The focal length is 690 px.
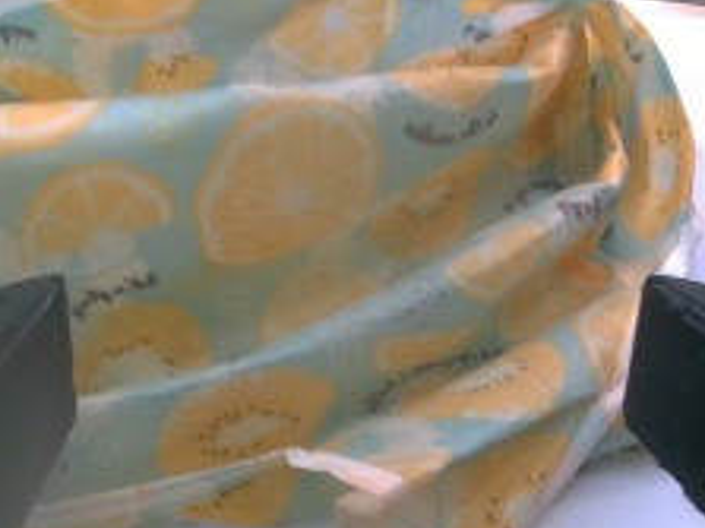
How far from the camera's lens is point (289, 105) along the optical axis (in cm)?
16.4

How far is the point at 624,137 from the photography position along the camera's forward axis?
0.763 feet

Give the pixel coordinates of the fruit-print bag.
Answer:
[282, 248]

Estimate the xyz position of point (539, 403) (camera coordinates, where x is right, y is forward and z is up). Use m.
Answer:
(0.048, 0.183, -0.036)

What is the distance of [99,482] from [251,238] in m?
0.072

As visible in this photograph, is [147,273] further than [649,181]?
No

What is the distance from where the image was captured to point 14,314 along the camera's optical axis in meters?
0.081

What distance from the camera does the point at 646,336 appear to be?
94mm

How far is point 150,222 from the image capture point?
15.6 centimetres

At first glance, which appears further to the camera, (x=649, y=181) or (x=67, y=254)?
(x=649, y=181)

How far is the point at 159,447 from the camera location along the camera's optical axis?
6.59 inches

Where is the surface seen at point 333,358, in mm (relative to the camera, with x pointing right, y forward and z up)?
(-5, 176, -24)

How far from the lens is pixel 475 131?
0.652ft

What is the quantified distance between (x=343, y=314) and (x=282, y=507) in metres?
0.059

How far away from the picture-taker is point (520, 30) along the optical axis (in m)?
0.224

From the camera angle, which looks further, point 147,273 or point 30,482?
point 147,273

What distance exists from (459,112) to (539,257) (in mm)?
48

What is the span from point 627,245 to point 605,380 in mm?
52
